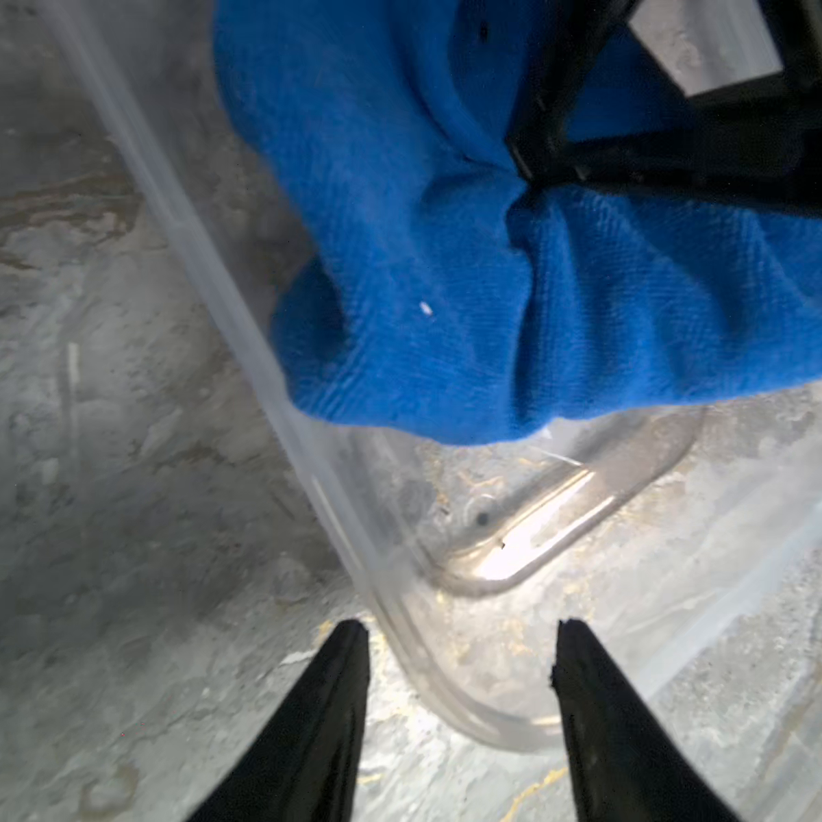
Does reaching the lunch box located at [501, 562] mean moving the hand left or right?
Measured against the claw, the lunch box located at [501, 562] lies right.
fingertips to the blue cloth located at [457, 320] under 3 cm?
No
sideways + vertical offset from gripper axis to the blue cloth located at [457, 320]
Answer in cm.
To line the gripper up with the blue cloth located at [457, 320] in its own frame, it should move 0.2 cm to the left and 5.6 cm up.
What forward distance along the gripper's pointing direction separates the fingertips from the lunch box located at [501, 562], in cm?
Along the tool axis, the lunch box located at [501, 562] sits beyond the tool tip by 4.6 cm.
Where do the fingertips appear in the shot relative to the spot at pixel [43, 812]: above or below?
The fingertips appear above the spot at pixel [43, 812] in the shot.
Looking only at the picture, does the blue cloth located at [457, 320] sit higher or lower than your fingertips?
The blue cloth located at [457, 320] is higher in the picture.
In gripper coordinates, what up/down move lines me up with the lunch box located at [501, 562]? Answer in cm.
The TCP, moving up or down in the gripper's own frame to center on the lunch box located at [501, 562], needs to go 2.5 cm down.
